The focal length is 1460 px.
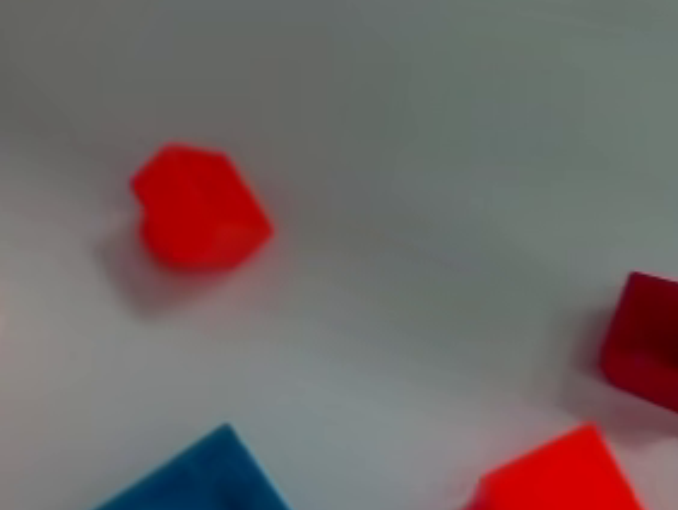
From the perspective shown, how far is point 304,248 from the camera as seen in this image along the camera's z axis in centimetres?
23.4

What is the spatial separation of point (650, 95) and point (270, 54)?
2.53 inches

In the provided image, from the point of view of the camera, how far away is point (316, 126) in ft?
0.797

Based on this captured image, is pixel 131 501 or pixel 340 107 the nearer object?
pixel 131 501

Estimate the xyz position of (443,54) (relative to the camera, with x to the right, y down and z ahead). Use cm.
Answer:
(1.8, -3.4, 24.9)

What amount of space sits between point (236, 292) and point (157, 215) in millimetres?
19

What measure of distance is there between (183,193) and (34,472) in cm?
4.7

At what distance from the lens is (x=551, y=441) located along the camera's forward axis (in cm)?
20.8

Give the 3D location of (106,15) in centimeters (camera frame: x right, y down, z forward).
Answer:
(-3.8, -3.9, 24.9)

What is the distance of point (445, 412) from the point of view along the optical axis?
22.5 cm

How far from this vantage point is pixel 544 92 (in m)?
0.247

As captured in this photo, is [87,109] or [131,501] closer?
[131,501]

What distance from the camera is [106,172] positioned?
238 mm

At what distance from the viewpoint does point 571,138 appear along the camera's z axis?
0.244 metres

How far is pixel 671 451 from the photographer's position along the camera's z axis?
223mm

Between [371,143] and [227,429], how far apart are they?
0.059m

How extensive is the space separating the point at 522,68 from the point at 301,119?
39mm

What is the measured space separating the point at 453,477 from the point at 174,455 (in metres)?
0.042

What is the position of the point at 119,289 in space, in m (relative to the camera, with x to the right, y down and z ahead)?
(-0.034, 0.006, 0.231)

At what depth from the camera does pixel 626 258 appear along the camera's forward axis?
236 millimetres
